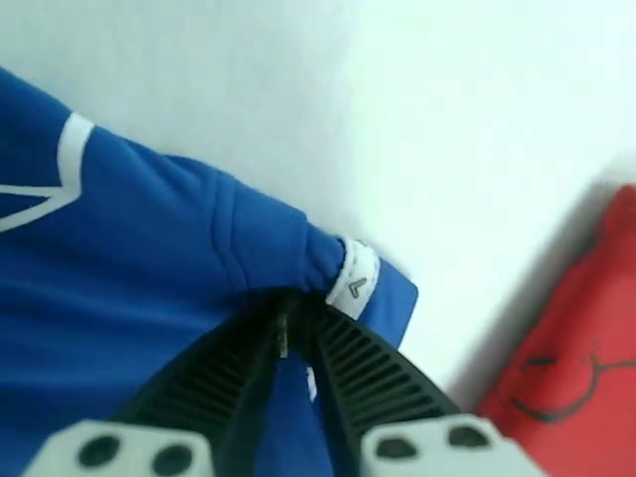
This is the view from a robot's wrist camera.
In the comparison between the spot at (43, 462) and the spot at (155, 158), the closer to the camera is the spot at (43, 462).
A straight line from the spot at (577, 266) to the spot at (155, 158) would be 0.107 meters long.
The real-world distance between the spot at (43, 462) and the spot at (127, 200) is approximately 0.058 meters.
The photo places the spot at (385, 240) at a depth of 0.116 meters.
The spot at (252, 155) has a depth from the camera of 0.108 meters.
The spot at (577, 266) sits 0.113 meters from the camera.
